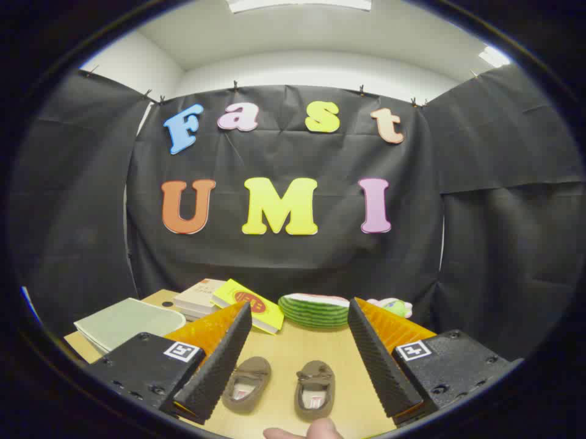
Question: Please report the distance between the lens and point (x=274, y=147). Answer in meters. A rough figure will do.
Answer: 0.91 m.

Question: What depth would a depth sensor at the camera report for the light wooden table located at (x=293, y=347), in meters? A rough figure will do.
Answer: 0.48 m.

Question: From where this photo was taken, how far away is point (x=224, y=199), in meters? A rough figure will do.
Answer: 0.90 m.

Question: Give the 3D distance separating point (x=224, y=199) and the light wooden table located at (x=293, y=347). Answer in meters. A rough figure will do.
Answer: 0.75 m.

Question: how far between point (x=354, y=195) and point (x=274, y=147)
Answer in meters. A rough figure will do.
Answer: 0.46 m.

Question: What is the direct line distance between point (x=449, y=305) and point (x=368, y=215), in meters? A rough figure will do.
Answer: 0.72 m.

